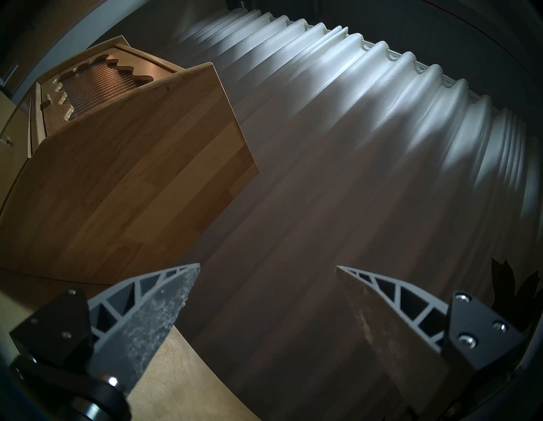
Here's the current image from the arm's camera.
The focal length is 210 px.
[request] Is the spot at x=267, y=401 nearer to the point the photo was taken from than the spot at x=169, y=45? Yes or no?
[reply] yes
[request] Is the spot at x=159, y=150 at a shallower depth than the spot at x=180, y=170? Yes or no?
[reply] yes
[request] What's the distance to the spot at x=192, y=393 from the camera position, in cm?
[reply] about 28.4 cm
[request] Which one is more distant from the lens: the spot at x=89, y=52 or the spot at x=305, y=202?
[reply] the spot at x=305, y=202
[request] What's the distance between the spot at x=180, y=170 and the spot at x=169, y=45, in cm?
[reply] about 259.3 cm
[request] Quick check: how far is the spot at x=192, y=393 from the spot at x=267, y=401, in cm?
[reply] about 68.1 cm
